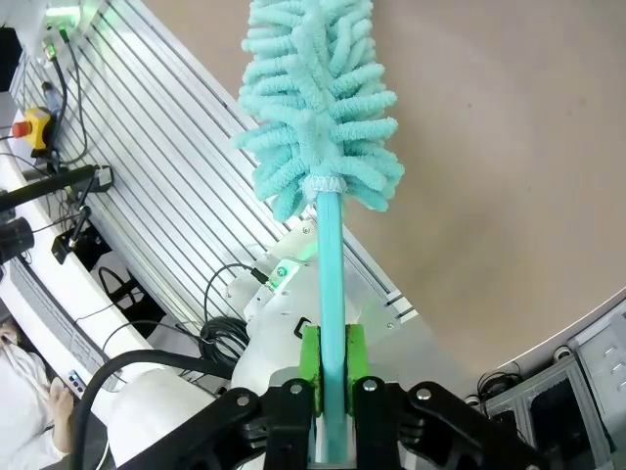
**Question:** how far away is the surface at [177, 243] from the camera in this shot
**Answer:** 64.4 cm.

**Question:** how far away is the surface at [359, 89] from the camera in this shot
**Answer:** 13.4 cm.

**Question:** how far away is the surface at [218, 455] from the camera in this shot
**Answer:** 8.9 cm.

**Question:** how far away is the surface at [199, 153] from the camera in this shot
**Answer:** 55.7 cm.

